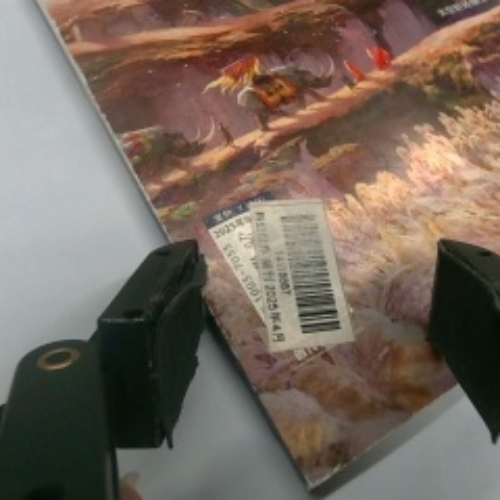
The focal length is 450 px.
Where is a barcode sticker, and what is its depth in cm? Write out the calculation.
Position in the image: (303, 273)
Endpoints: (289, 201), (311, 345)
Apparent size = sqrt((311 - 289)**2 + (345 - 201)**2) = 146 px
True size ~ 3.5 cm
Distance = focal length * true size / apparent size = 450 * 3.5 / 146 = 10.8 cm
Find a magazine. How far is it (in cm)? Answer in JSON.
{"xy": [376, 157], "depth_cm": 12.4}
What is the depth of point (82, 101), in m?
0.139
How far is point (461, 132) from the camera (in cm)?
14.3
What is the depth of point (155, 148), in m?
0.120
